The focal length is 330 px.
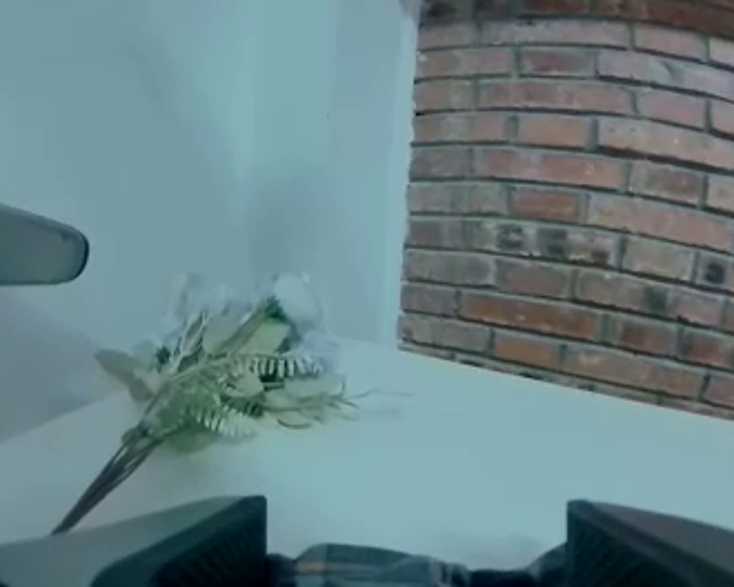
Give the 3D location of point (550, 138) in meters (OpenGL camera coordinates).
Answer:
(0.273, 0.246, -0.453)

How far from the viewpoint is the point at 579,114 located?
0.426m

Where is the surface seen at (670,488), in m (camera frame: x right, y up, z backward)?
(0.206, -0.129, -0.149)

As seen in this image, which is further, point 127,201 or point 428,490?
point 127,201

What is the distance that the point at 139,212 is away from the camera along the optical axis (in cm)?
36.7

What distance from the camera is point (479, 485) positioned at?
0.176 metres

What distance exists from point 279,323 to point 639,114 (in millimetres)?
563

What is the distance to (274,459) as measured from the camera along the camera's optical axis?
0.201 meters

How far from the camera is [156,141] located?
14.68 inches

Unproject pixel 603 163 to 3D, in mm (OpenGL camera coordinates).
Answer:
(343, 205, -417)

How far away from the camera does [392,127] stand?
1.775 feet

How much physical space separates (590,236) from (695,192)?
6.98 inches

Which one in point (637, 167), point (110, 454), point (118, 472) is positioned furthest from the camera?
point (637, 167)

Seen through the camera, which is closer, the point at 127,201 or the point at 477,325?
the point at 127,201

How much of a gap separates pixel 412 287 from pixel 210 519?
55.3 cm

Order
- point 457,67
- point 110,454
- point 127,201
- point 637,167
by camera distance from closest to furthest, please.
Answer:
point 110,454 → point 127,201 → point 637,167 → point 457,67

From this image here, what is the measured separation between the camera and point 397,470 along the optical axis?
0.633 ft

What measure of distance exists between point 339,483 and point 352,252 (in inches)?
14.39

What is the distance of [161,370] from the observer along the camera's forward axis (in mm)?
230

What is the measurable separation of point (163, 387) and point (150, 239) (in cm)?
28.0

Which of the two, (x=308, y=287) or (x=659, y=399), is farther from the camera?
(x=659, y=399)

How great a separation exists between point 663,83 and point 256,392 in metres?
0.653

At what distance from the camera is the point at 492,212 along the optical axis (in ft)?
1.683
